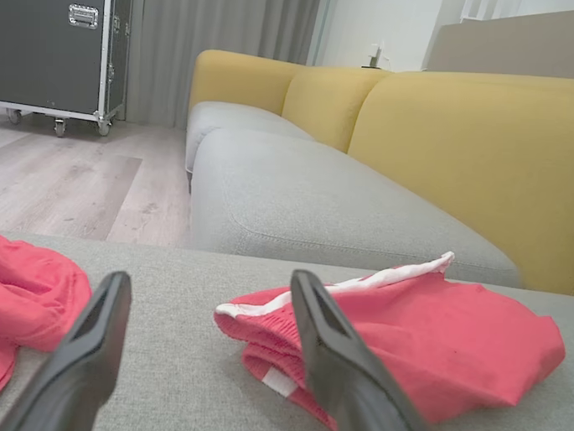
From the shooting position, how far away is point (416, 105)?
1.36 m

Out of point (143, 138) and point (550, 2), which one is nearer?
point (550, 2)

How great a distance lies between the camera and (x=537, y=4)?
1.78m

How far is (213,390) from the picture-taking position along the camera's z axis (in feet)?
0.77

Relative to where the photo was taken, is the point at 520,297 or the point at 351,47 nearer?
the point at 520,297

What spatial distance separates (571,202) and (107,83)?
7.644 ft

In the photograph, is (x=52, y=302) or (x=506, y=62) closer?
(x=52, y=302)

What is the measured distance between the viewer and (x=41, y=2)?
209.7 centimetres

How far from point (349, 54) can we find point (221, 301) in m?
2.71

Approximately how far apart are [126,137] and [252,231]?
7.840 ft

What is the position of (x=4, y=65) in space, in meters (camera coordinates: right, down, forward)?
(-1.593, -0.869, 2.138)

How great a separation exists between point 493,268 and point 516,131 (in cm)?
34.5

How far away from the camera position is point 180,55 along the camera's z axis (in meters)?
3.41

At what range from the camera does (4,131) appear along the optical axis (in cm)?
219.6

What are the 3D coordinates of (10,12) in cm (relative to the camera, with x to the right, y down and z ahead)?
(-149.6, -112.3, 206.9)

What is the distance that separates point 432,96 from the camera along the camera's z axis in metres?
1.31

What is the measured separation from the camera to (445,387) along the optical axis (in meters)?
0.24

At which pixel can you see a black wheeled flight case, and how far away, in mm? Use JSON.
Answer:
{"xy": [48, 16], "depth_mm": 2128}
